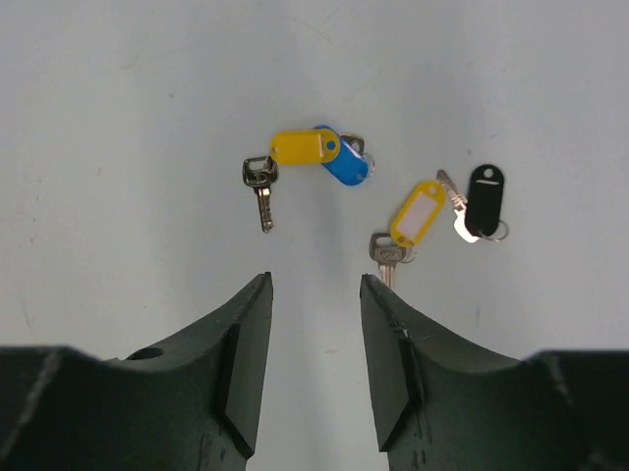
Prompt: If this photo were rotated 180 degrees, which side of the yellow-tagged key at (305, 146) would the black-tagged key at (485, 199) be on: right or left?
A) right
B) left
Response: B

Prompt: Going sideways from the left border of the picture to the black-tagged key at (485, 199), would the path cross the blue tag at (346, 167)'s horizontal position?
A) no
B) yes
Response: B

